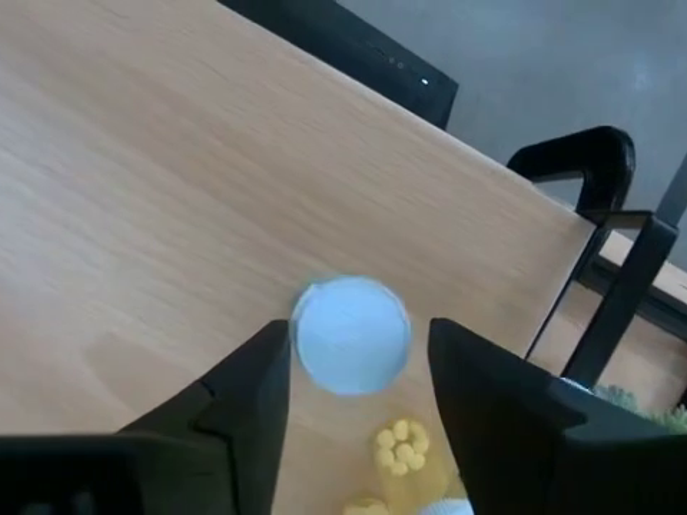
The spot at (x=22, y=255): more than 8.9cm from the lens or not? Yes
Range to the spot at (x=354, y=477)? 17.1cm
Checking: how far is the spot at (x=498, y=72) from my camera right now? 109.0cm
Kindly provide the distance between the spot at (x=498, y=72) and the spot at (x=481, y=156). 105.2cm
